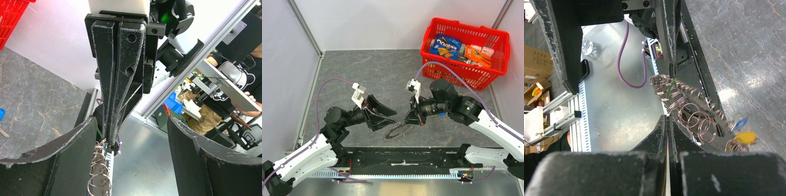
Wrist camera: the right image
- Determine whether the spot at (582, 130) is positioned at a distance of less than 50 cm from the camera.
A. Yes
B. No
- B
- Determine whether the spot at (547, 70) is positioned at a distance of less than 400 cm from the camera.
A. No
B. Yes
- B
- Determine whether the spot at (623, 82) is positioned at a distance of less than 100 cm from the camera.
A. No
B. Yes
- B
